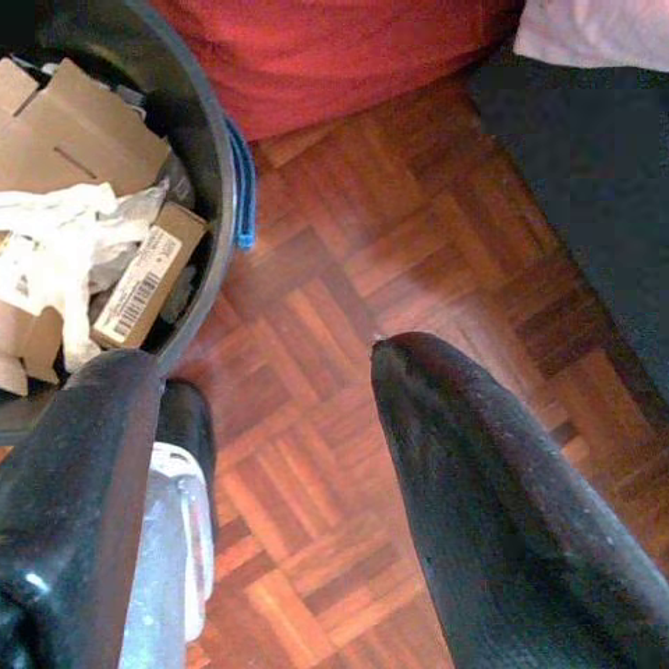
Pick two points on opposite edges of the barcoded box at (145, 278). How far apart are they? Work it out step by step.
Physical span ≈ 3.8 cm
Edge pixels: (129, 268), (170, 293)
Span in pixels = √((170 - 129)² + (293 - 268)²) = 48 px
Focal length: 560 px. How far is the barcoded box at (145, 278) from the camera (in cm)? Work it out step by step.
Depth = focal length × physical span / span in pixels = 560 × 3.8 / 48 = 44.3 cm
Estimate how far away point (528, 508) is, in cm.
5.9
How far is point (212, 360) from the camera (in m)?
0.62
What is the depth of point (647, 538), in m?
0.67
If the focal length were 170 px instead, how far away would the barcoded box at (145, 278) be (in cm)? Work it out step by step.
Depth = focal length × physical span / span in pixels = 170 × 3.8 / 48 = 13.5 cm
